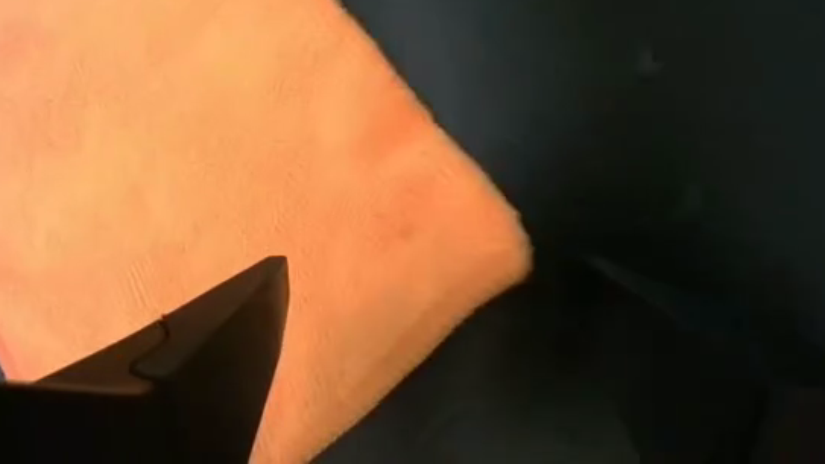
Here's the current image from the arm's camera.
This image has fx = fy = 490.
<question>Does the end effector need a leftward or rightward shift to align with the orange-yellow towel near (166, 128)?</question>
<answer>left</answer>
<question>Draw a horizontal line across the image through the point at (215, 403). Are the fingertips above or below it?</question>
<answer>Above</answer>
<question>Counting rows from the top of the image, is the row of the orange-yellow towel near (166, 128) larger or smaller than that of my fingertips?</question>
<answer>Smaller</answer>
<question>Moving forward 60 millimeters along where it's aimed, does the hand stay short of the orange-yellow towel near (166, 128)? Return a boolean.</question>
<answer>False</answer>
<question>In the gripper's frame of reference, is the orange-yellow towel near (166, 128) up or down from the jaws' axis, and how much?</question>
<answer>26 millimeters up</answer>
